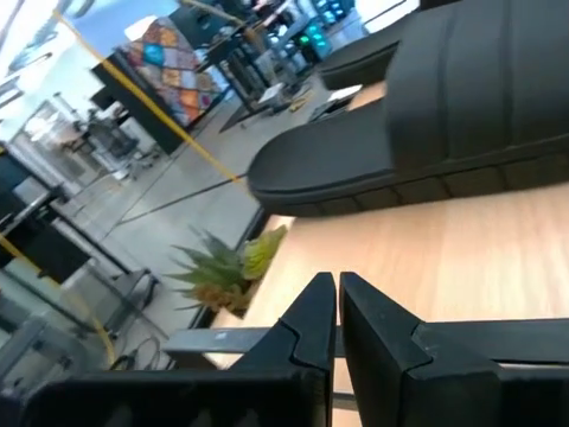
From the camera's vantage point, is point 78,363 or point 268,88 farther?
point 268,88

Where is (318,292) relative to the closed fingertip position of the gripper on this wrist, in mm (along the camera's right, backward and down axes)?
(-5, 18, -2)

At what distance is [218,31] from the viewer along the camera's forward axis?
13.828 ft

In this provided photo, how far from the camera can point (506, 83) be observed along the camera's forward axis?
14.1 cm

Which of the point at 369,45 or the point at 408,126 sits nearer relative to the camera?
the point at 408,126

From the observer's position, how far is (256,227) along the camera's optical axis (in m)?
0.624

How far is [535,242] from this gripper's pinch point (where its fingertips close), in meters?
0.085

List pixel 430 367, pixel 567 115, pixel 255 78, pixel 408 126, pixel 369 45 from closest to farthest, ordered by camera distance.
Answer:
1. pixel 430 367
2. pixel 567 115
3. pixel 408 126
4. pixel 369 45
5. pixel 255 78

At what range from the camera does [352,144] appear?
0.217m

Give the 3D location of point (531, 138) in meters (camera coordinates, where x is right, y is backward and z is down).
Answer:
(0.092, -0.140, -0.028)

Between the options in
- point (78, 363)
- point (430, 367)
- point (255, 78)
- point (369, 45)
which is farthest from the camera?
point (255, 78)

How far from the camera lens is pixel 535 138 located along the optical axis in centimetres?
14.0

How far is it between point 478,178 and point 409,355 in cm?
12.3

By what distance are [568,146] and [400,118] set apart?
0.204 ft

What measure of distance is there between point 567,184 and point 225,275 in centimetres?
31.4

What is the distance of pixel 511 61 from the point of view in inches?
5.58

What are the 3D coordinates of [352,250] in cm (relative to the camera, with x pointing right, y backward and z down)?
(3.5, -19.6, 1.9)

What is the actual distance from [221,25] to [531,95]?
15.014ft

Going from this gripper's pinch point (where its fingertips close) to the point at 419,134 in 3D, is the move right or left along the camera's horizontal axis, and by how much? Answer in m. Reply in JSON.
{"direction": "right", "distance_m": 0.043}

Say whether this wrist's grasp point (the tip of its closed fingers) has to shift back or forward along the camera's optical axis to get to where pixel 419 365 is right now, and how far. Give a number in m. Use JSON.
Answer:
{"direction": "back", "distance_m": 0.052}

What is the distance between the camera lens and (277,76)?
14.578 feet

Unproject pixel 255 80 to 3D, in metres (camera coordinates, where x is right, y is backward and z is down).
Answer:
(-0.337, -4.500, -1.553)

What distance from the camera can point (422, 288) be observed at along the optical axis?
154 millimetres

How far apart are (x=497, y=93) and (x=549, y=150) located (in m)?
0.029

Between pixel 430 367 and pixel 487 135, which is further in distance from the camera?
pixel 487 135

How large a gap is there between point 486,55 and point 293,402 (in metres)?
0.158

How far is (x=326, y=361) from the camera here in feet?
0.198
